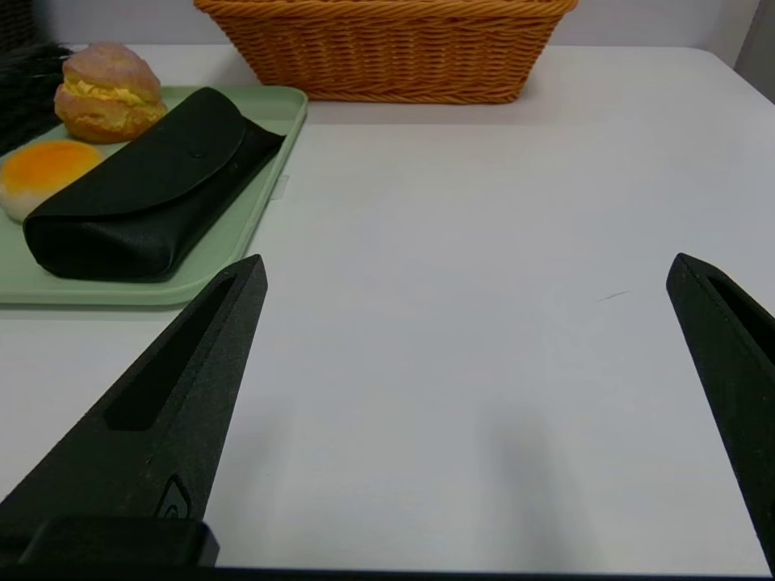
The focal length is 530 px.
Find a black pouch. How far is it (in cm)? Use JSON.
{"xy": [115, 231], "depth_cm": 26.0}
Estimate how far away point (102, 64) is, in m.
0.37
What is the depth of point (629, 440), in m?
0.20
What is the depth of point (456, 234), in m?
0.30
